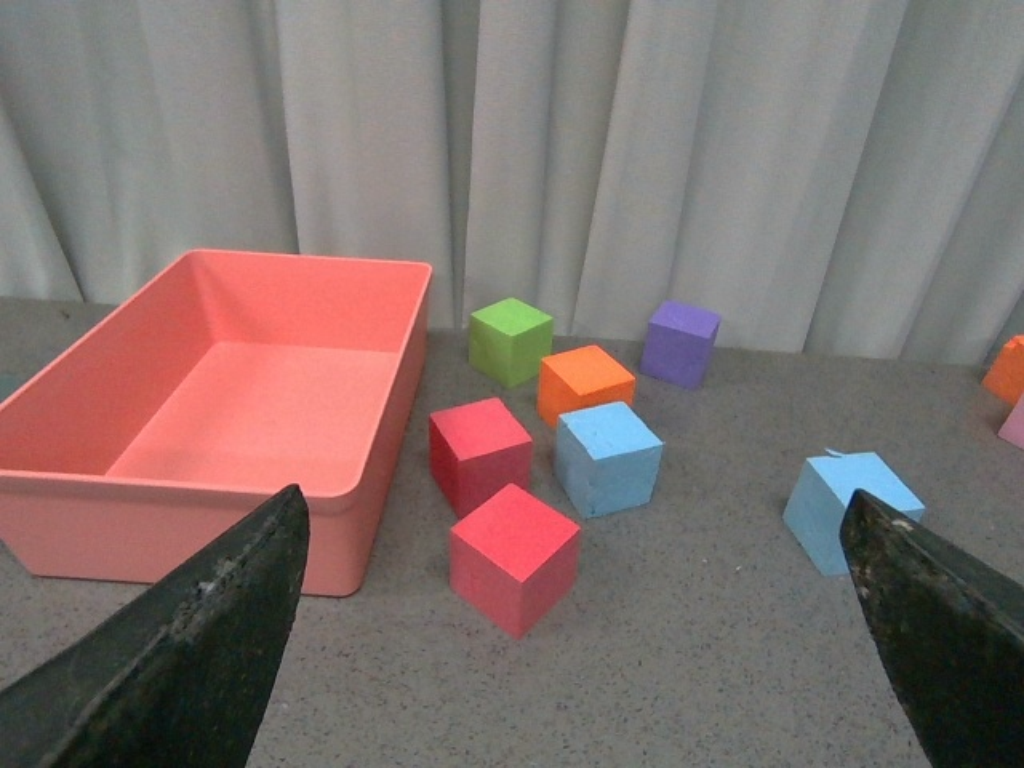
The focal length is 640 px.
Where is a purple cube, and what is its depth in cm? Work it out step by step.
Location: (680, 328)
Opposite edges: (669, 380), (688, 306)
Span in pixels = √((688 − 669)² + (380 − 306)²) = 76 px
Physical span ≈ 8.0 cm
Distance from the camera = focal length × physical span / span in pixels = 640 × 8.0 / 76 = 67.4 cm
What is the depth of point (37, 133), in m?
0.659
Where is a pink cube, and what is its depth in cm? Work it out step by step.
Location: (517, 544)
Opposite edges: (474, 605), (551, 508)
Span in pixels = √((551 − 474)² + (605 − 508)²) = 124 px
Physical span ≈ 7.9 cm
Distance from the camera = focal length × physical span / span in pixels = 640 × 7.9 / 124 = 40.8 cm
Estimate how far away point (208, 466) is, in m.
0.517
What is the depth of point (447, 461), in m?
0.476
